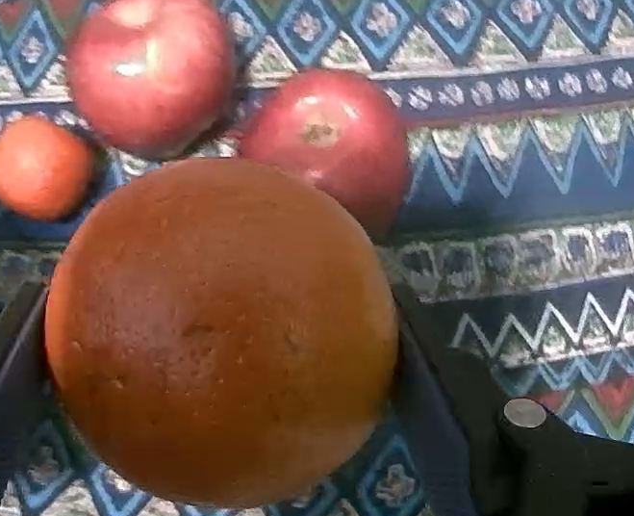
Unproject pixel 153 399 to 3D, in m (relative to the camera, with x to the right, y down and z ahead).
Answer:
(-0.024, 0.022, 0.087)

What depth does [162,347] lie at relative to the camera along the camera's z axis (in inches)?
3.40

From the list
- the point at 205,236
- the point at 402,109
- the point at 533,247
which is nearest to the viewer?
the point at 205,236

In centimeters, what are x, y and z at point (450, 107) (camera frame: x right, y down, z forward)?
(6.2, -6.6, 26.1)

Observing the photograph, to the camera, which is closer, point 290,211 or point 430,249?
point 290,211

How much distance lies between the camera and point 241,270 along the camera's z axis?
0.088 m

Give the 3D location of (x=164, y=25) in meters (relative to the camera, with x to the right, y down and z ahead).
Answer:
(-0.058, -0.089, 0.209)

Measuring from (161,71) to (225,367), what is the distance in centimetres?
15.7

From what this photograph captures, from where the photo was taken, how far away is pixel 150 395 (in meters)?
0.087

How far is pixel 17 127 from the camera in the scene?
227 mm

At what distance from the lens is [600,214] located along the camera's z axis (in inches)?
9.45

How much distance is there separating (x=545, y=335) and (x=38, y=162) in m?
0.221

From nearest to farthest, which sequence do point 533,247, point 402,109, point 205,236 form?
point 205,236 → point 533,247 → point 402,109

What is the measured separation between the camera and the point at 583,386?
0.735 ft

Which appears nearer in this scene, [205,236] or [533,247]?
[205,236]

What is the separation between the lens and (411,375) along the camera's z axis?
0.334ft

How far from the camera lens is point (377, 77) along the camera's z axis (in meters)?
0.268

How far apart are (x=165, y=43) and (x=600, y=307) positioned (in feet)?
0.673

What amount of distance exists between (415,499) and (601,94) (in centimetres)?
19.4

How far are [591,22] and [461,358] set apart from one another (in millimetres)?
234

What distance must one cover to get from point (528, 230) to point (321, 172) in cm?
10.0

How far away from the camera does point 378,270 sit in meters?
0.102

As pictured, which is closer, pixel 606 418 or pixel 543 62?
pixel 606 418
